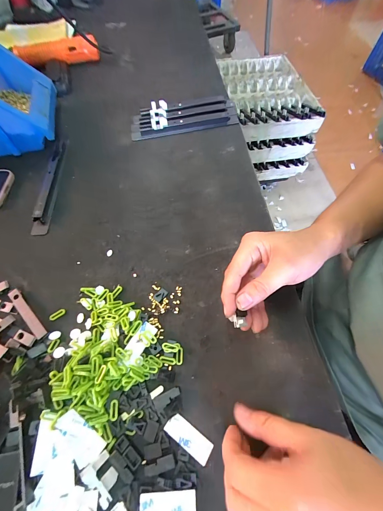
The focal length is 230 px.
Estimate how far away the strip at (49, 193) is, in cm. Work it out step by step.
Endpoints: (60, 139), (37, 236)
Actual size ≈ 16.8 cm
Size in the image = √((60 − 37)² + (236 − 139)²) = 100 px
Depth = focal length × actual size ÷ size in the image = 230 × 16.8 ÷ 100 = 38.6 cm
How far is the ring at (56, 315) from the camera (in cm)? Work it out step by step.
Endpoints: (49, 320), (66, 310)
Actual size ≈ 2.6 cm
Size in the image = √((66 − 49)² + (320 − 310)²) = 20 px
Depth = focal length × actual size ÷ size in the image = 230 × 2.6 ÷ 20 = 29.9 cm
